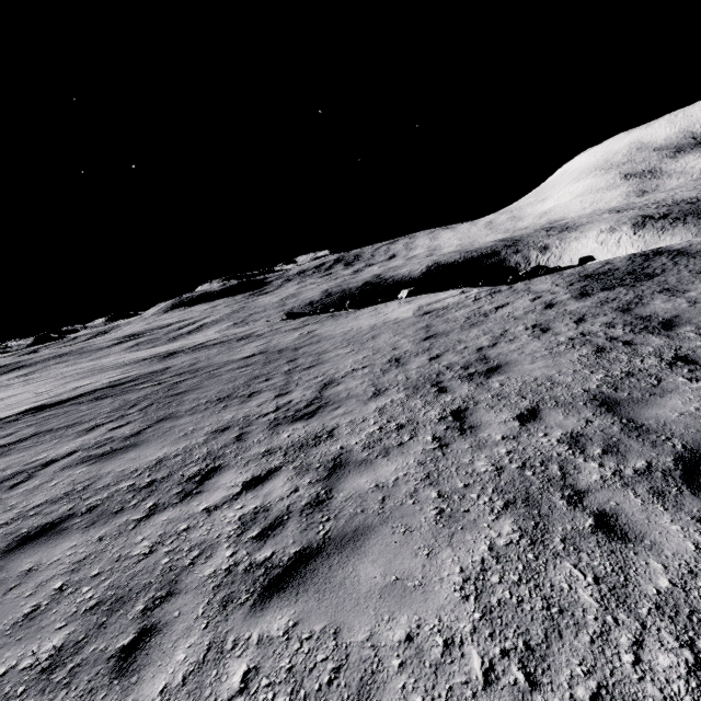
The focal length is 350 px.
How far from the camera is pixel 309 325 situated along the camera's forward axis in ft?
69.7

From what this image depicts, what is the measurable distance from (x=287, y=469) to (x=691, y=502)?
178 inches

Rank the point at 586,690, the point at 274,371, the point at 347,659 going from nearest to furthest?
the point at 586,690 < the point at 347,659 < the point at 274,371

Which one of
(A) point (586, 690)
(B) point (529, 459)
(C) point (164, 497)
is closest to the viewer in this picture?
(A) point (586, 690)

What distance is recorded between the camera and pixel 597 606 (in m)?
2.45

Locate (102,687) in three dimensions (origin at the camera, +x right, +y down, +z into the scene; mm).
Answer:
(-1825, 2477, 2578)

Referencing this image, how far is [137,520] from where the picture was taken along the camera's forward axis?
4.62 m

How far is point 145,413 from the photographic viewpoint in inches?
375

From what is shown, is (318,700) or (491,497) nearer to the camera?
(318,700)

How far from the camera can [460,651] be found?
2.33 m

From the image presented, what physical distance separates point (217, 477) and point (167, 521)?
101cm

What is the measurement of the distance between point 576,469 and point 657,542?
1123 mm

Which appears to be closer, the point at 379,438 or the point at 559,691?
the point at 559,691

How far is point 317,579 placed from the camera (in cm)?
312

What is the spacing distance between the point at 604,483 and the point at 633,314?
743 cm

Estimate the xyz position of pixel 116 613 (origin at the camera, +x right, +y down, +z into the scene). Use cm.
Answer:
(-213, 240, 319)

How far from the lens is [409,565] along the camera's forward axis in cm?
309

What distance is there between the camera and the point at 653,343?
23.2ft

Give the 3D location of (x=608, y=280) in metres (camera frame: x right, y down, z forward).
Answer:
(9.71, -2.62, 13.20)

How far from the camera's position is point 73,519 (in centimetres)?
493

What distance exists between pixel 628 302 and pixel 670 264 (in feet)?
18.1

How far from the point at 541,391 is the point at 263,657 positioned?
5.51 meters

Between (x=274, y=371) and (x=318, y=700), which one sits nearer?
(x=318, y=700)
